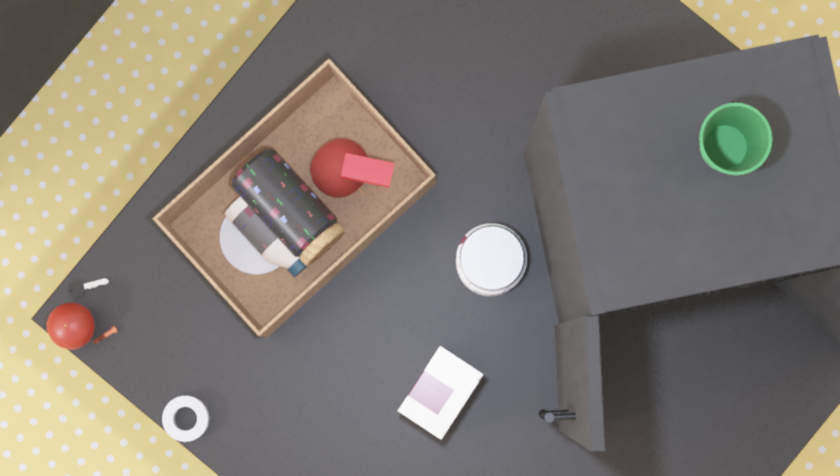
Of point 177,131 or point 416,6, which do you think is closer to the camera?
point 416,6

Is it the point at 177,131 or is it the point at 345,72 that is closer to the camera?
the point at 345,72

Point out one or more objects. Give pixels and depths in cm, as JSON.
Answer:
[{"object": "jar", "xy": [287, 206], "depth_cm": 253.7}, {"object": "box", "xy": [440, 393], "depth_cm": 246.8}]

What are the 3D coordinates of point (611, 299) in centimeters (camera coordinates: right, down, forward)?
(19.4, 6.3, 204.5)

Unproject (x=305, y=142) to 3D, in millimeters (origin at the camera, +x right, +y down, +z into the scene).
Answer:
(-151, -126, 2660)

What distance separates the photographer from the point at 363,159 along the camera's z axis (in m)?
2.56

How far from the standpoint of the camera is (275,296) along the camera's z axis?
104.27 inches

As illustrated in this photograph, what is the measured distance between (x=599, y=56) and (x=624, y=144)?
627 mm

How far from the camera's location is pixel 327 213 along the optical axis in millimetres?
2552

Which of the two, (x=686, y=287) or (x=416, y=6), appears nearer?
(x=686, y=287)

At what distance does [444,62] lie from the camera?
8.748 feet

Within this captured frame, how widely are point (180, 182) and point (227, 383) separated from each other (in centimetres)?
27.1

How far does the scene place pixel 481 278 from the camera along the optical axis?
2540 millimetres

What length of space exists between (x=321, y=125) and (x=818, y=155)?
81.4cm

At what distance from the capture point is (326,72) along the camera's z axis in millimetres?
2597

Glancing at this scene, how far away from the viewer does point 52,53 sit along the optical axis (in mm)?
3223

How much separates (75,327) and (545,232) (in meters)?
0.62

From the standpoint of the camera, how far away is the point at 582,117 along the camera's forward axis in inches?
80.97
